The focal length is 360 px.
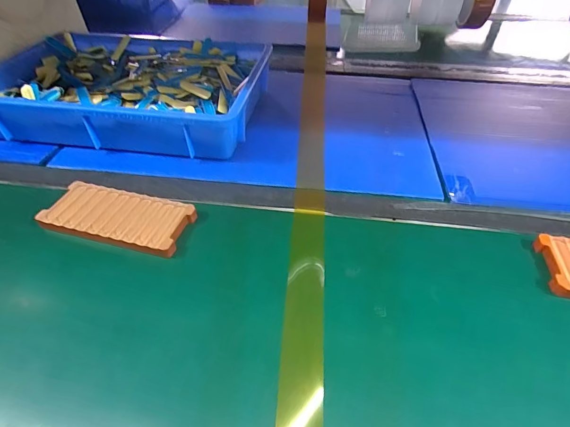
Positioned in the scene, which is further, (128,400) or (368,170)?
(368,170)

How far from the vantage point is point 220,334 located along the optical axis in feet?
1.102

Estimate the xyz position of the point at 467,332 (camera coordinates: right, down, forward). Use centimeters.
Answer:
(17.1, 11.1, 33.3)

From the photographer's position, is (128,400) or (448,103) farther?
(448,103)

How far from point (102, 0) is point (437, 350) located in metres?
1.184

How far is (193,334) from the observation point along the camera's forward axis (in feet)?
1.092

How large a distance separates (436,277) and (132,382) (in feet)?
1.015

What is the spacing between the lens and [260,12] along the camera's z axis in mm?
1199

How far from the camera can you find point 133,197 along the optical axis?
44.9 centimetres

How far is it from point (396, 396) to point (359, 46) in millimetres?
1128

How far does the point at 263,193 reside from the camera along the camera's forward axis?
18.61 inches

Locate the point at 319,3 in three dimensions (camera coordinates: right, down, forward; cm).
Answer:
(5.8, -35.0, 59.2)

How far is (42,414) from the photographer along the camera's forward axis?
11.09 inches

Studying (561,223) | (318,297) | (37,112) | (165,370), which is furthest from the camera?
(37,112)

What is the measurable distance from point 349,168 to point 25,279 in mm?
406

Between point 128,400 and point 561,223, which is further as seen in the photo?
point 561,223

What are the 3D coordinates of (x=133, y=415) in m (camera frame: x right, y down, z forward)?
(-0.120, 0.160, 0.282)

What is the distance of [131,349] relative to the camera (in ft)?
1.059

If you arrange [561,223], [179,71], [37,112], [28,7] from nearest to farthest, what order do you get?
[561,223]
[37,112]
[179,71]
[28,7]

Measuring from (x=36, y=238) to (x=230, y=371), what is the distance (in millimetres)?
279

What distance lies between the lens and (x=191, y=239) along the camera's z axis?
1.376 ft

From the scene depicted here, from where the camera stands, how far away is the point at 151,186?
48.9 cm

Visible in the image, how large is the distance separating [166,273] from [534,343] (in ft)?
1.196
